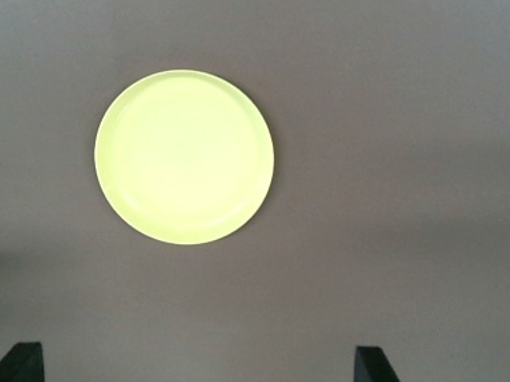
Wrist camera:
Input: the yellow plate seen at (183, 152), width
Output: Somewhere near 18.7 centimetres.
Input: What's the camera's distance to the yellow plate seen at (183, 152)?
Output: 55.8 centimetres or so.
